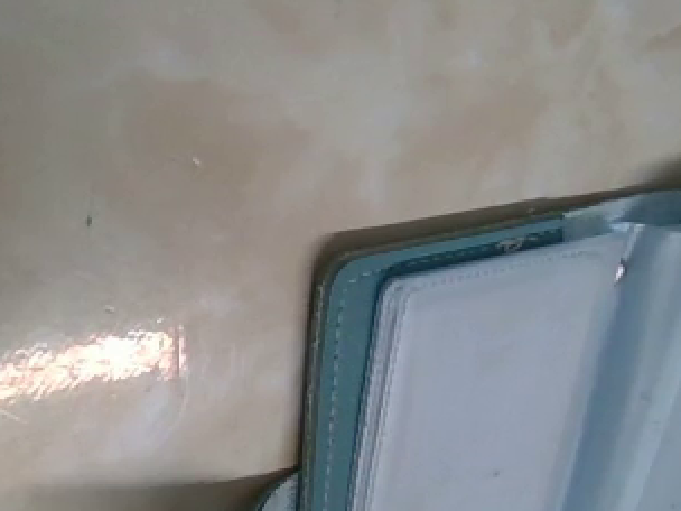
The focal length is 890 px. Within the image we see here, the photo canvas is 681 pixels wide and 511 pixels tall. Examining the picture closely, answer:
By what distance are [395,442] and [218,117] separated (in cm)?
6.9

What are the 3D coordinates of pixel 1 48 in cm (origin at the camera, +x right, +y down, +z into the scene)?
(-4.0, -2.5, 10.2)

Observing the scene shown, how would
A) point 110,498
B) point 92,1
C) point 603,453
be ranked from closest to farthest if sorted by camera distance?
point 92,1 → point 110,498 → point 603,453

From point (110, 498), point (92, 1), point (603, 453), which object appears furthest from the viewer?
point (603, 453)

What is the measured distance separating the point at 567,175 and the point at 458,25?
46 mm

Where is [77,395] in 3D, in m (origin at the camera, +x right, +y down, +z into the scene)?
(-0.038, 0.020, 0.124)

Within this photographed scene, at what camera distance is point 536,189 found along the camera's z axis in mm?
176

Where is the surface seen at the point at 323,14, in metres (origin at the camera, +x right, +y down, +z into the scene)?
(-0.003, -0.034, 0.131)

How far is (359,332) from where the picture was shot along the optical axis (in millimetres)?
150

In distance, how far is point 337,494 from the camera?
15.9cm

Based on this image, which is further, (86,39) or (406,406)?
(406,406)

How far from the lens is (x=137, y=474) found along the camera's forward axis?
0.444 feet

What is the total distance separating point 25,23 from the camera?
0.10 metres

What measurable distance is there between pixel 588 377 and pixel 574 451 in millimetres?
20

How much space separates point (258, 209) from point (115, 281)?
0.03 m

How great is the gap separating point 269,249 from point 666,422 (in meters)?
0.11

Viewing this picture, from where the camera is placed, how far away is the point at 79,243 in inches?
4.59

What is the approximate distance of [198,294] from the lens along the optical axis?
132mm

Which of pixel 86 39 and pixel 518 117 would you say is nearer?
pixel 86 39

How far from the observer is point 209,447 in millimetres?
144

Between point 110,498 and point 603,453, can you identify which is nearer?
point 110,498

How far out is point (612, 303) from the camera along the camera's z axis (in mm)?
193

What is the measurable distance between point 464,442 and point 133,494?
0.07 m
